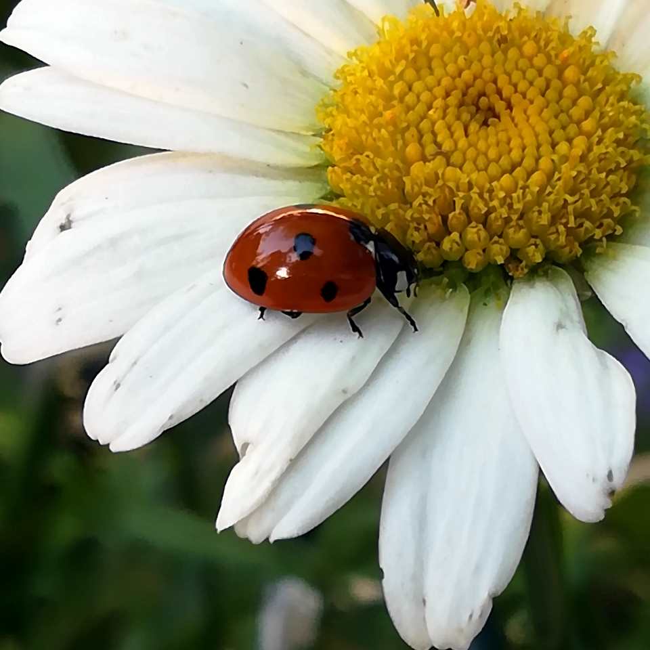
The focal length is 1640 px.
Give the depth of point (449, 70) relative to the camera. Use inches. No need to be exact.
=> 3 inches
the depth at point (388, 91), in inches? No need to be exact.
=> 3 inches
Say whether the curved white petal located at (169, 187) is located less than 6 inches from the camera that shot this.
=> Yes
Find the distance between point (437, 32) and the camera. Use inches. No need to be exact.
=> 3 inches
